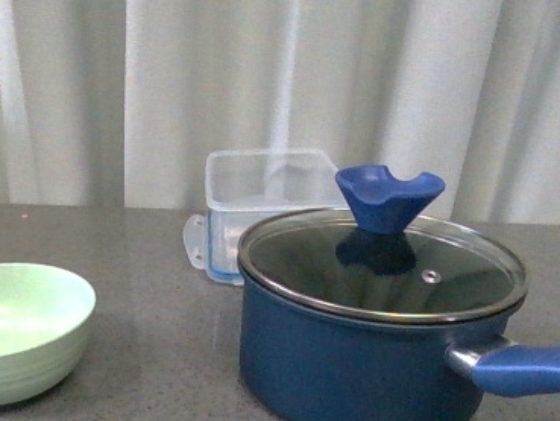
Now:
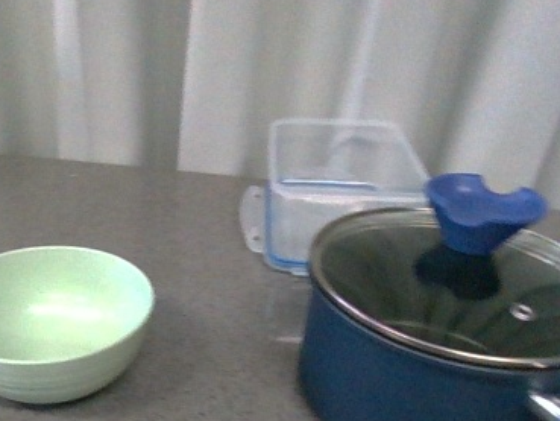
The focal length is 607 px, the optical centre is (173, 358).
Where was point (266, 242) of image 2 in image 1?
[208, 259]
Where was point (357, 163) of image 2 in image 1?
[290, 189]
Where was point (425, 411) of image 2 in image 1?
[354, 376]
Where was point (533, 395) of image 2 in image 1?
[449, 350]
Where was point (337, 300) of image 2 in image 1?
[266, 281]
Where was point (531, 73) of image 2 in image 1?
[439, 99]
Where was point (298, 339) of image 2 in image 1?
[239, 338]
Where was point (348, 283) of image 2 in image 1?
[276, 270]
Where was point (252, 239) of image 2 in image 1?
[195, 258]
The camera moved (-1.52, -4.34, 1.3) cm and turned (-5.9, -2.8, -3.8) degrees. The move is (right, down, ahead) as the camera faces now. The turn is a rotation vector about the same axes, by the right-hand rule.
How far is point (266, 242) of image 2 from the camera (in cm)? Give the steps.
Match in image 1: (208, 259)
Lens distortion: small
Without the rotation = (208, 259) rotated by (5.9, 2.8, 3.8) degrees = (248, 197)
Shift in y = 197 - 242 = -45 px
Pixels from centre = 197 - 358 = -161 px
Depth = (focal length * move down - pixels from centre * move ahead) / shift = (607 * (-4.34) - (-161) * 1.3) / (-45) = (-2634.38 - (-209.3)) / (-45) = -2425.08 / (-45) = 53.9 cm
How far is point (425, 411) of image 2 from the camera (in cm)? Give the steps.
Match in image 1: (354, 376)
Lens distortion: small
Without the rotation = (354, 376) rotated by (5.9, 2.8, 3.8) degrees = (388, 326)
Shift in y = 326 - 411 = -85 px
Pixels from centre = 326 - 358 = -32 px
Depth = (focal length * move down - pixels from centre * move ahead) / shift = (607 * (-4.34) - (-32) * 1.3) / (-85) = (-2634.38 - (-41.6)) / (-85) = -2592.78 / (-85) = 30.5 cm
